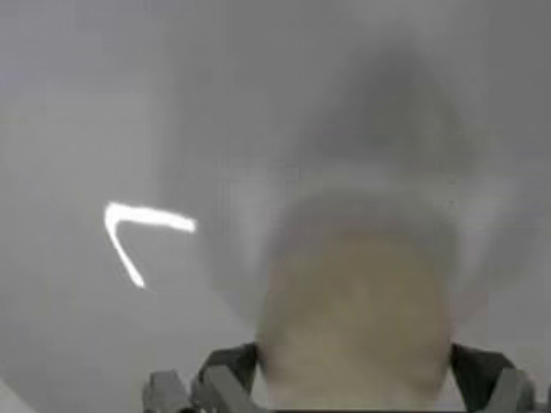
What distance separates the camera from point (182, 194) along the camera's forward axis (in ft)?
0.78

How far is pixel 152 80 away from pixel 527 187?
0.524 ft

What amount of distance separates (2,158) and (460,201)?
18.4 centimetres

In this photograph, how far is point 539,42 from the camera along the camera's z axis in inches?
8.64

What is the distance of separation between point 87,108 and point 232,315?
0.336 ft

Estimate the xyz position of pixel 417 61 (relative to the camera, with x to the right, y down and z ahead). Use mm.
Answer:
(57, -58, 223)

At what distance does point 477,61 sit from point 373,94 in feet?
0.14

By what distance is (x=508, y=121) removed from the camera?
226 mm

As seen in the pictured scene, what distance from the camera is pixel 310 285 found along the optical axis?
234 mm

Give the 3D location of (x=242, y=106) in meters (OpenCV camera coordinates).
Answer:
(-0.012, -0.040, 0.229)

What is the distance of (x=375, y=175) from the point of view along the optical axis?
0.23 meters

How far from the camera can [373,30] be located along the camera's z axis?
22.2cm

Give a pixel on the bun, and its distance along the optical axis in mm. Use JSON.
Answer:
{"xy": [354, 327], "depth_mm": 226}

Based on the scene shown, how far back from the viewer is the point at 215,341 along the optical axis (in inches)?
9.72

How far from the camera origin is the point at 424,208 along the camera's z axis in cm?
23.4
